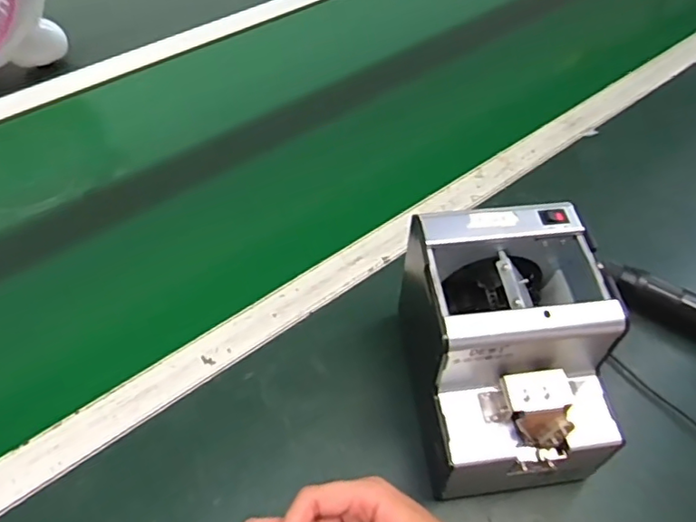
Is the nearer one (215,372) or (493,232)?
(493,232)

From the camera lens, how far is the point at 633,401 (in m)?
0.503

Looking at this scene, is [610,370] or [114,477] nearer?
[114,477]

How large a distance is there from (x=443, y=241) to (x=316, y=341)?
0.575 feet

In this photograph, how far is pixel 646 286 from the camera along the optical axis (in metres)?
0.532

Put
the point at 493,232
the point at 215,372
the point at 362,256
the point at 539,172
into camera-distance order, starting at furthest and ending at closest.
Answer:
1. the point at 539,172
2. the point at 362,256
3. the point at 215,372
4. the point at 493,232

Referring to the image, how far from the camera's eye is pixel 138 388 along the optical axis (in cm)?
50.1

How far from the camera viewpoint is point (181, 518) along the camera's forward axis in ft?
1.451

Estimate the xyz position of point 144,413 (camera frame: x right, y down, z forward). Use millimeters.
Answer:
(-165, 125, 489)

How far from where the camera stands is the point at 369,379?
51.2 cm

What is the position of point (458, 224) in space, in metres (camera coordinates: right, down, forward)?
(0.080, -0.027, 0.421)

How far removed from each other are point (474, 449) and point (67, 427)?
1.067ft

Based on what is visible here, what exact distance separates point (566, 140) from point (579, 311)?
0.382 metres

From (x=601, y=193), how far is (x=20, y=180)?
2.873ft

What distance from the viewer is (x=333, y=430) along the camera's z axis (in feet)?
1.595

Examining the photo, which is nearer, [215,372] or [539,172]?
[215,372]

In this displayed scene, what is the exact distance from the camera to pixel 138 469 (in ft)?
1.513

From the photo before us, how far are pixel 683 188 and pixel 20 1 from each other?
80.8cm

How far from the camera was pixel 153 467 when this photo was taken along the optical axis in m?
0.462

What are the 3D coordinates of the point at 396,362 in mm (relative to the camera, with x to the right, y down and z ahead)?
(43, 91, 518)

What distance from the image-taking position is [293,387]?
0.508 metres

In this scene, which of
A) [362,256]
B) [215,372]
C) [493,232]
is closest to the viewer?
[493,232]

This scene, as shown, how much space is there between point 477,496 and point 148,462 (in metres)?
0.255
